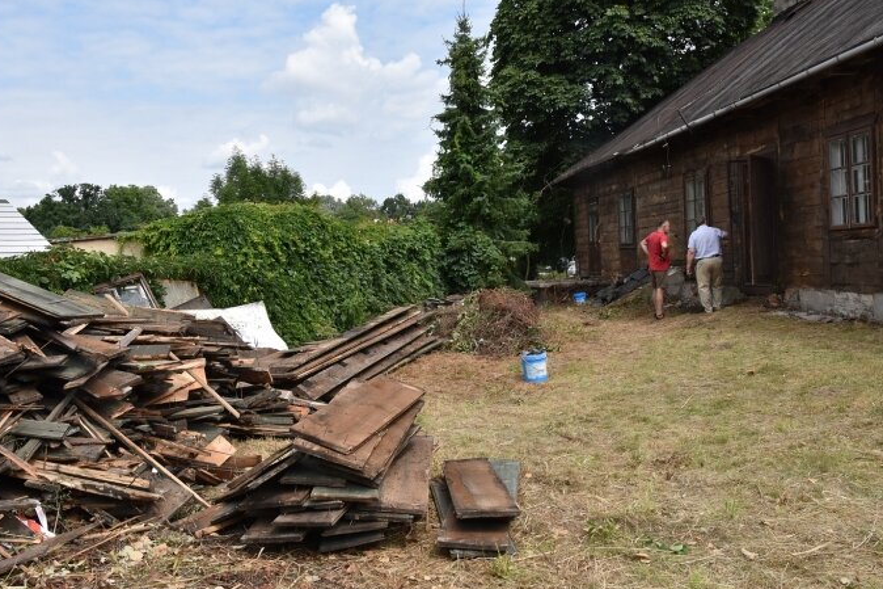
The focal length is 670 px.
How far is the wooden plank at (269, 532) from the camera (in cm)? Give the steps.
Edge pixels: (245, 531), (306, 535)
Actual size ≈ 36.8 cm
Size in the image = √((306 − 245)² + (535 − 531)²) = 61 px
Distance from the camera = focal length × actual size / size in the image = 670 × 36.8 / 61 = 404.2 cm
